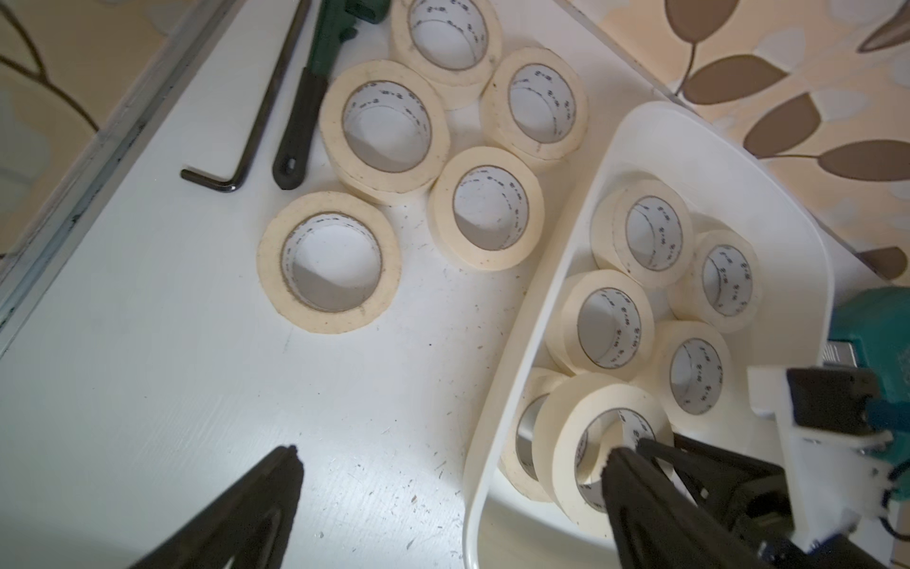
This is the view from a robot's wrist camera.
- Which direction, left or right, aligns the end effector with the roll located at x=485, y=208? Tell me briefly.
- From what I can see, right.
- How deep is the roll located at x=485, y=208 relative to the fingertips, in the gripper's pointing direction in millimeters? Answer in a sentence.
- It's 283 millimeters.
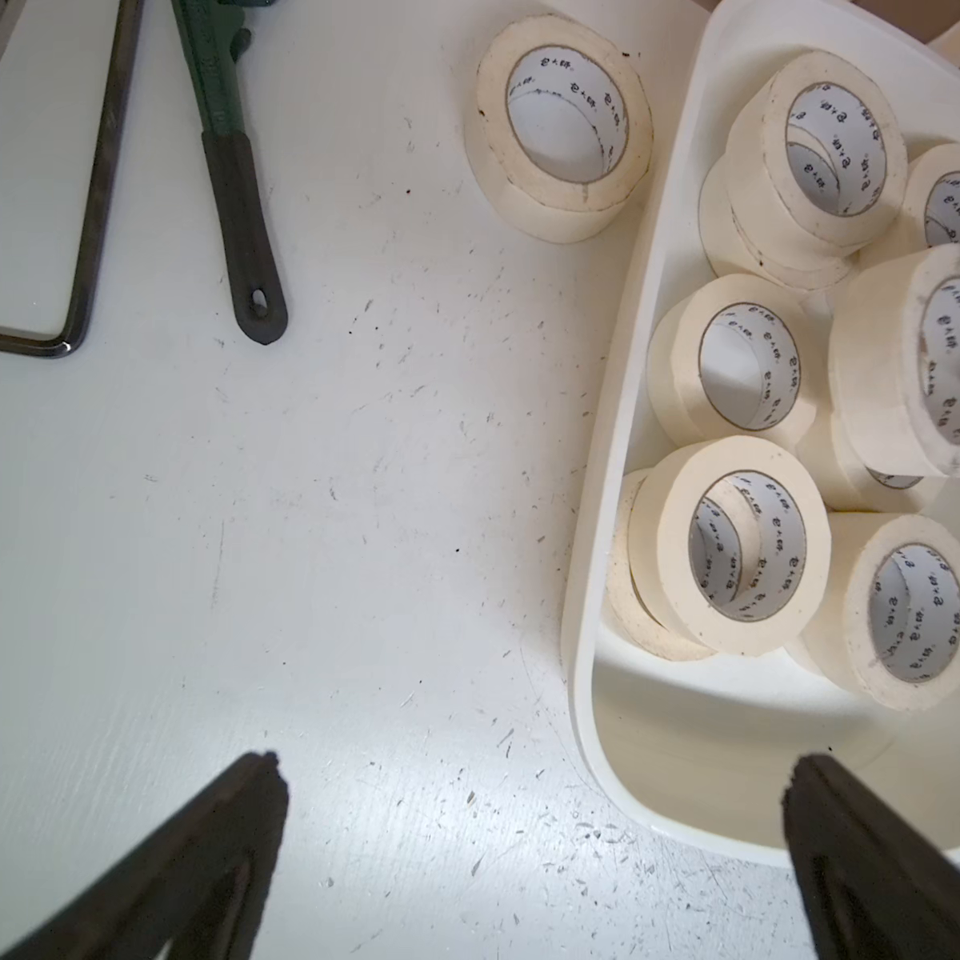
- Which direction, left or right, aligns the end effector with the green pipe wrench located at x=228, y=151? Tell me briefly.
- From what I can see, left.
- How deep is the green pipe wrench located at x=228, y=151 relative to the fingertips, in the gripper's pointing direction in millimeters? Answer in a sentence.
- It's 270 millimeters.
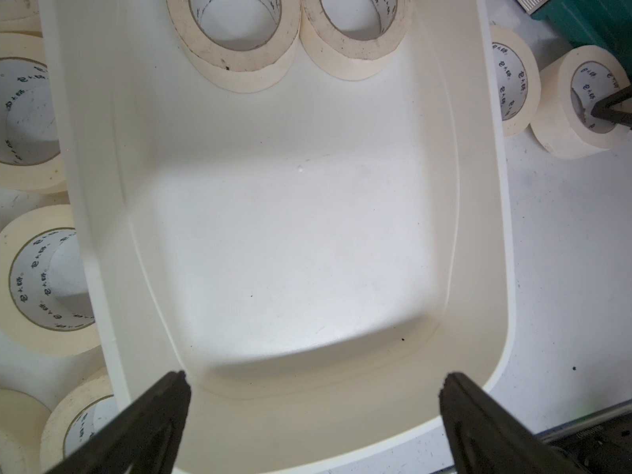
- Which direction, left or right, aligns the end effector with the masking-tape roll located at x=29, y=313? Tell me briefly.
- From what I can see, left.
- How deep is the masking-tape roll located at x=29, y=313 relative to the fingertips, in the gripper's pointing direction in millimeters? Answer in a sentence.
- It's 104 millimeters.
